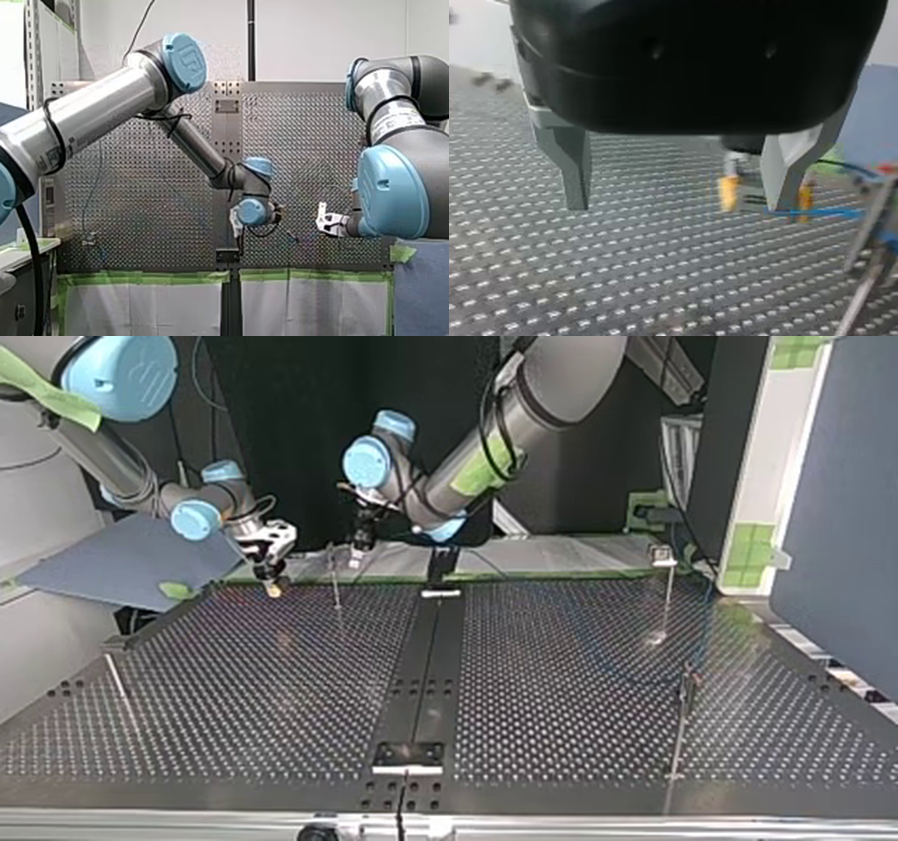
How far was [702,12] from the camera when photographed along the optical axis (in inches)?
2.94

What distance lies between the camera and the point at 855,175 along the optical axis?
0.76 meters

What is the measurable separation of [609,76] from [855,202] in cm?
61.3

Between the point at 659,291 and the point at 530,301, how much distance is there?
0.312 ft

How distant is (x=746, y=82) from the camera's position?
3.30 inches

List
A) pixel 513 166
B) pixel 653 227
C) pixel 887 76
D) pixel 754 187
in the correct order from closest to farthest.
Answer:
pixel 754 187, pixel 653 227, pixel 513 166, pixel 887 76

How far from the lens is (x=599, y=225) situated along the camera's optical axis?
17.00 inches

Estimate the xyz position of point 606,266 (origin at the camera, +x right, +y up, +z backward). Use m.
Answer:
(-0.051, -0.074, -0.381)

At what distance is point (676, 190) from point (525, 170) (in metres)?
0.16

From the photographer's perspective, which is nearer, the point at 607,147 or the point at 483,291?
the point at 483,291

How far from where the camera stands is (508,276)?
1.122 feet

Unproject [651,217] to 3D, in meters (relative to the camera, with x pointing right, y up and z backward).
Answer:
(-0.020, -0.046, -0.468)

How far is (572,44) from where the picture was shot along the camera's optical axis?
7.8 cm

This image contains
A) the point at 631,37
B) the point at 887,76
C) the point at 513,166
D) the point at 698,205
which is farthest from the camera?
the point at 887,76

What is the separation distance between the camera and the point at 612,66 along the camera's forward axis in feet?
0.26

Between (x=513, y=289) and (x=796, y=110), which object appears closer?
(x=796, y=110)

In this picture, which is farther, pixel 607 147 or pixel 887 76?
pixel 887 76

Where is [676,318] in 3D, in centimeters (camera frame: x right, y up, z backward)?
(0.2, -10.3, -35.1)

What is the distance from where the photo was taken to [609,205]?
0.47 metres

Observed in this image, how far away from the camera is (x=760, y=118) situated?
8.9cm

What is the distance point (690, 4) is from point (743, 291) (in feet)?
1.16

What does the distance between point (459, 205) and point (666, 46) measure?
36.8cm
